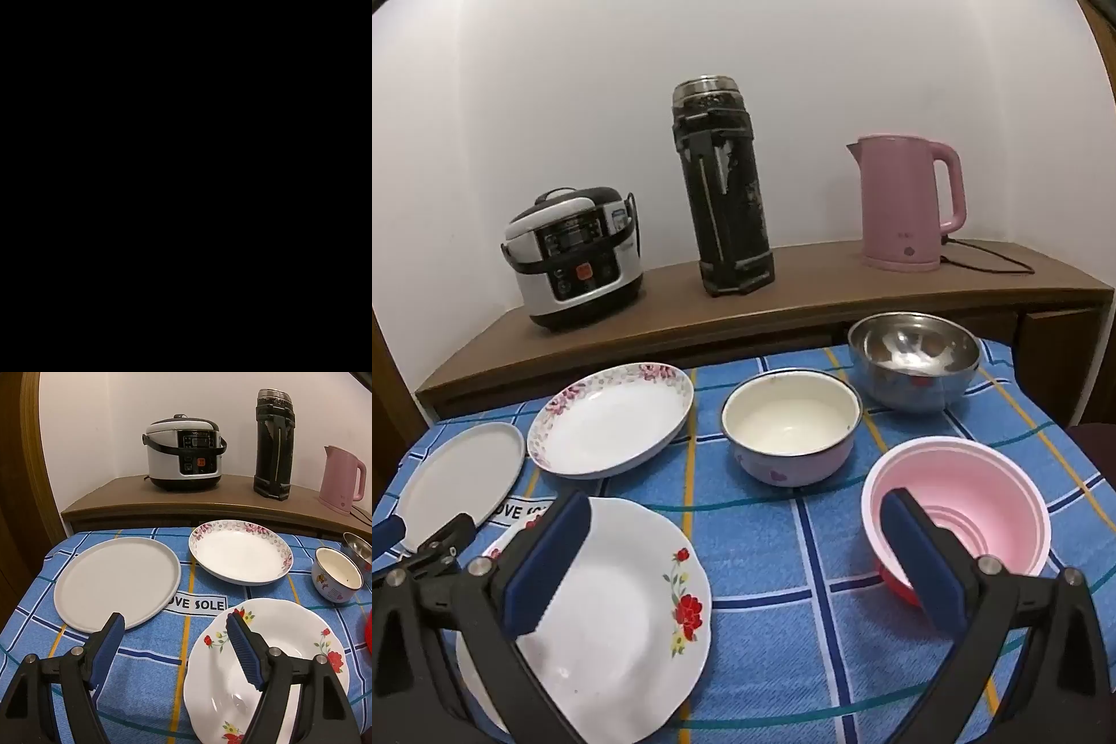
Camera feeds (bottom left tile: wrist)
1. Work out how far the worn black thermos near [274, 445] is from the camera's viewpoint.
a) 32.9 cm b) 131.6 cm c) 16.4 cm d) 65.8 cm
a
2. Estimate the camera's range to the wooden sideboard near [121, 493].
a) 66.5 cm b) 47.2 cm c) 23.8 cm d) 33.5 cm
b
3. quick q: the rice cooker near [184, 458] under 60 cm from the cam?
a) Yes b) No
a
